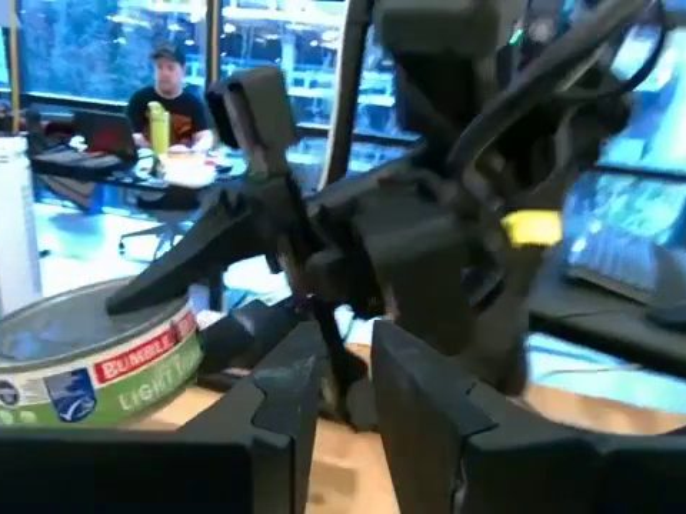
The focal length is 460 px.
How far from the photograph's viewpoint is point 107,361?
163mm

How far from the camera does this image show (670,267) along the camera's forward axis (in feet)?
3.008

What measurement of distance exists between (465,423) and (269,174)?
159mm

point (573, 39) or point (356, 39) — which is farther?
point (356, 39)

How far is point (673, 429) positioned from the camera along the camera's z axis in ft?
1.957

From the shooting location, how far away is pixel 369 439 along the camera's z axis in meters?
0.505

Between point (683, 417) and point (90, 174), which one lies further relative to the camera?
point (90, 174)

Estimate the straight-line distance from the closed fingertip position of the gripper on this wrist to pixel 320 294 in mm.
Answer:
108

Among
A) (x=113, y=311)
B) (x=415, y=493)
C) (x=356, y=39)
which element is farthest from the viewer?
(x=356, y=39)

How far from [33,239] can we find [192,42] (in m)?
2.015

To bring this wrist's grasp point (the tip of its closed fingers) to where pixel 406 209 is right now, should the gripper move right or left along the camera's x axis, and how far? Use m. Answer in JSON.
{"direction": "right", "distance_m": 0.026}

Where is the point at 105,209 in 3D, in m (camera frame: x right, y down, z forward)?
(-1.707, -0.343, 3.182)

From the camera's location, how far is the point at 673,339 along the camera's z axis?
27.63 inches

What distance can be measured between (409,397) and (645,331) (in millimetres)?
776

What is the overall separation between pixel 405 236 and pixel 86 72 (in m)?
3.711

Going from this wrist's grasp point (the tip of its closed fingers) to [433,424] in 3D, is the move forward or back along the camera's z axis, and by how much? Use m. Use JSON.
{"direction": "back", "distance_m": 0.040}

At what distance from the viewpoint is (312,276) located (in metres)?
0.214

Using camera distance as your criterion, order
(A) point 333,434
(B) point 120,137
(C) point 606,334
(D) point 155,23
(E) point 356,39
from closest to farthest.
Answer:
(A) point 333,434, (C) point 606,334, (E) point 356,39, (B) point 120,137, (D) point 155,23

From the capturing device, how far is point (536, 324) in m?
0.744

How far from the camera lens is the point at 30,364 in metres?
0.152

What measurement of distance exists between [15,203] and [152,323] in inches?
66.49

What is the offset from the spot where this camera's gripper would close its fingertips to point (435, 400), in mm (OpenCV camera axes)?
(13, 1, -40)

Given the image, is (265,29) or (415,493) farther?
(265,29)

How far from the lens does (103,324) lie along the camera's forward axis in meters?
0.175

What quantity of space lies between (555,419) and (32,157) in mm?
1960

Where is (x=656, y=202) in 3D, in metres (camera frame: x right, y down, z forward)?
(1.886, -0.331, 2.945)

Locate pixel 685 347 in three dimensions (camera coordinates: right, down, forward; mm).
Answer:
(477, 127, 683)
